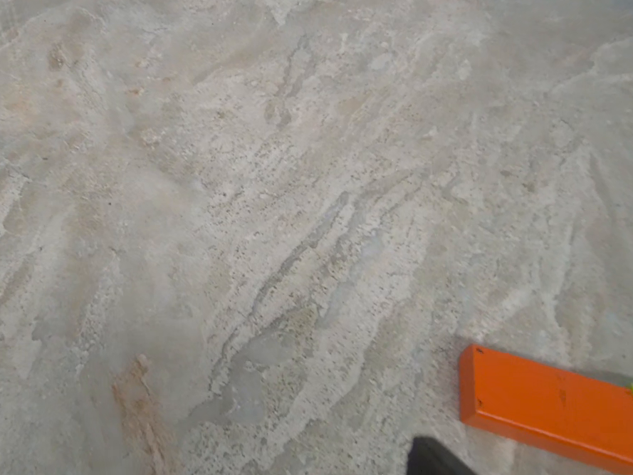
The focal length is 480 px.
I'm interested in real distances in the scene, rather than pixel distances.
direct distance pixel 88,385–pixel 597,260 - 0.26 m.
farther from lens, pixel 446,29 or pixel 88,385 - Pixel 446,29.
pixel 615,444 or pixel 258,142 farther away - Pixel 258,142.
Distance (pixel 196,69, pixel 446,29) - 0.20 m.
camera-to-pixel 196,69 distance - 0.33 m.
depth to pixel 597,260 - 0.30 m.
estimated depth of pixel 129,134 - 0.29 m.
